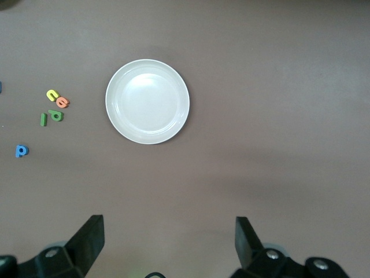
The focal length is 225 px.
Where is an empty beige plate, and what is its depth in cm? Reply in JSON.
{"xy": [147, 101], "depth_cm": 54.6}
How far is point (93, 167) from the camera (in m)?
0.585
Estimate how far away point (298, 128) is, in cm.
56.4
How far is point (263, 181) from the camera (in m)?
0.591
